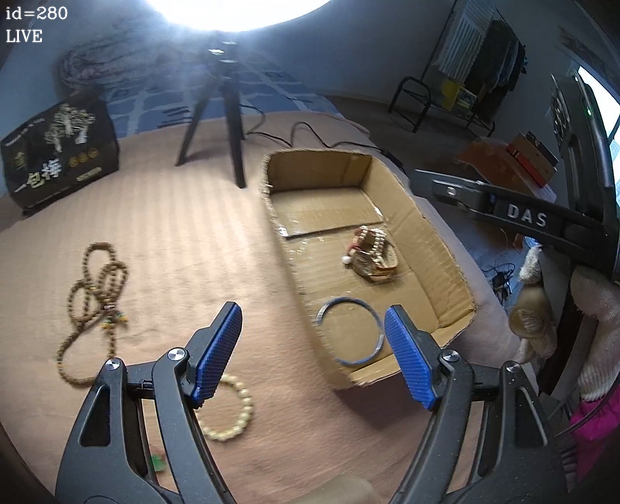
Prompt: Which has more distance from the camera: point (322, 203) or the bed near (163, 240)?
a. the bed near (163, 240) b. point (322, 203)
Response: b. point (322, 203)

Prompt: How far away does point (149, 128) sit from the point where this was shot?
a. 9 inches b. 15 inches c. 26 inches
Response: b. 15 inches

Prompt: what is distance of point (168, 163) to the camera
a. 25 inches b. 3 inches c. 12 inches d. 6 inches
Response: c. 12 inches

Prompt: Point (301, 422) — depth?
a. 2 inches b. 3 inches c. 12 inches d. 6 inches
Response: d. 6 inches

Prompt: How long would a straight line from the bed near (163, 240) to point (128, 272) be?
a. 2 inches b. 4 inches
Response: a. 2 inches

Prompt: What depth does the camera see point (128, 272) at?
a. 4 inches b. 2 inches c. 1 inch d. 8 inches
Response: d. 8 inches

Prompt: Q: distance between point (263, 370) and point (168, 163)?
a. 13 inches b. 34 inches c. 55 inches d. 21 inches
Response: a. 13 inches

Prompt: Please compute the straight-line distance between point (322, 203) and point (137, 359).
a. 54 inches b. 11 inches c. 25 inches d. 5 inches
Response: b. 11 inches

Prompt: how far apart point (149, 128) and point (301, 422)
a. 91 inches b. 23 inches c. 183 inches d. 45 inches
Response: b. 23 inches

